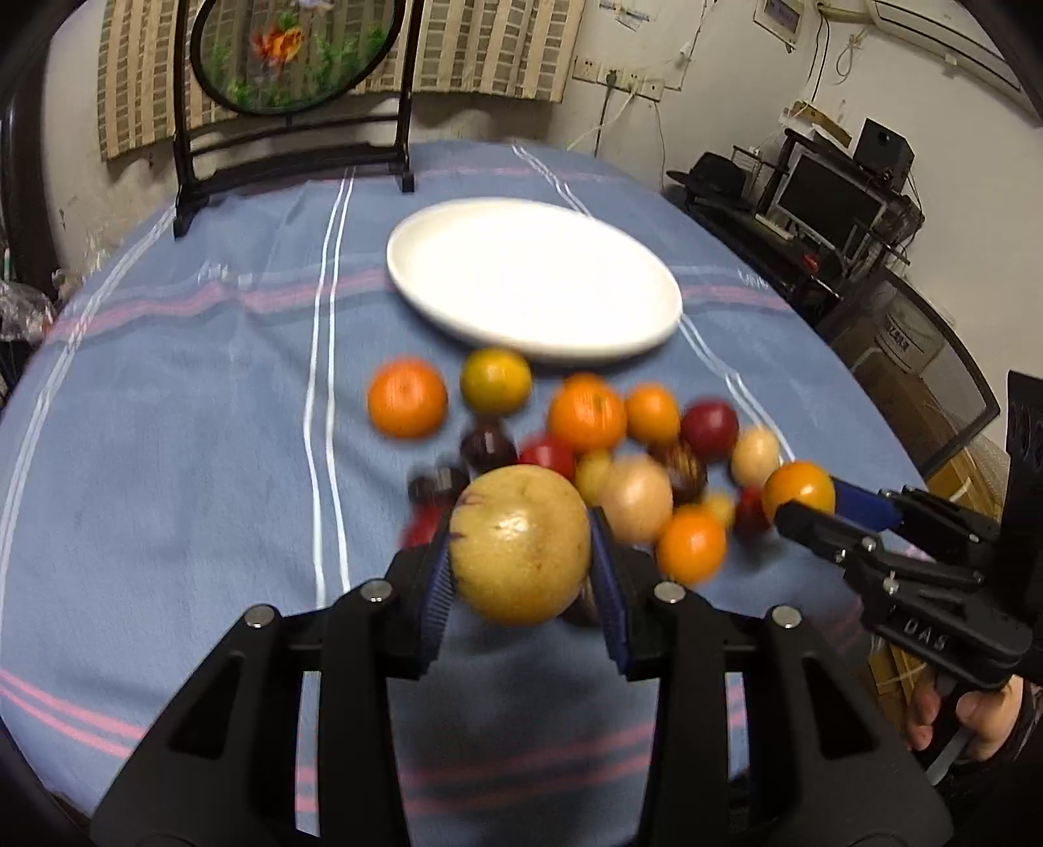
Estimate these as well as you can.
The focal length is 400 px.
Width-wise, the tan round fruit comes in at 3.7 cm.
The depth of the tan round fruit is 9.5 cm.
